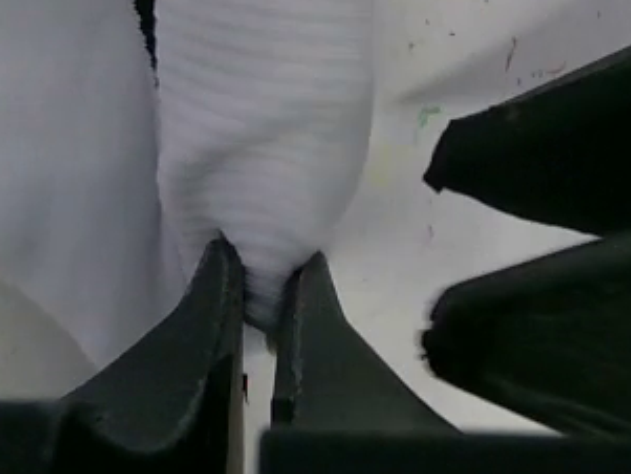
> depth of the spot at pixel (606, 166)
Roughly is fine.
16 cm.
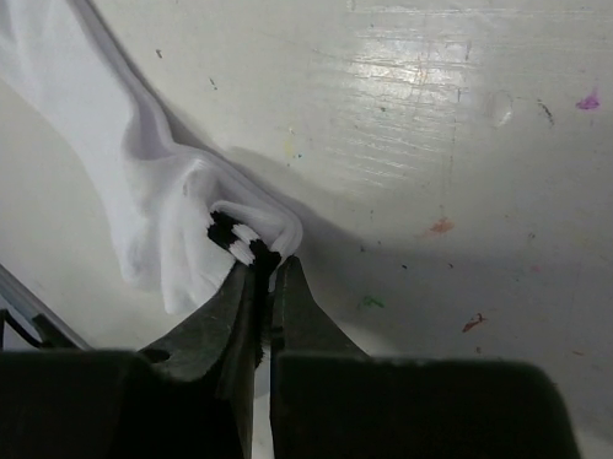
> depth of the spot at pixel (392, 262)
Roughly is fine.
13 cm.
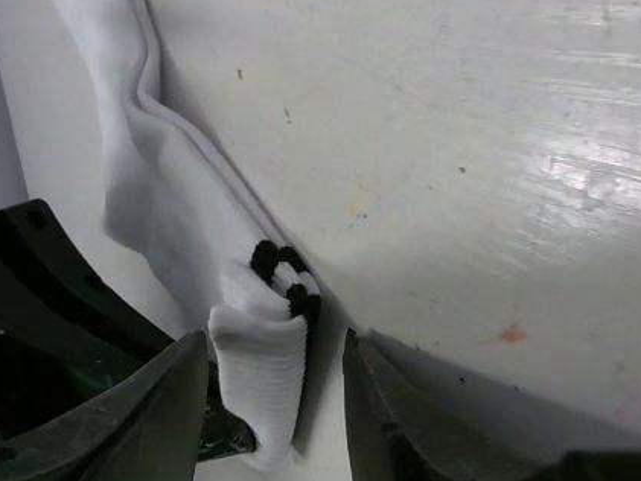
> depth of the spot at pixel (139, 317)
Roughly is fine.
21 cm.
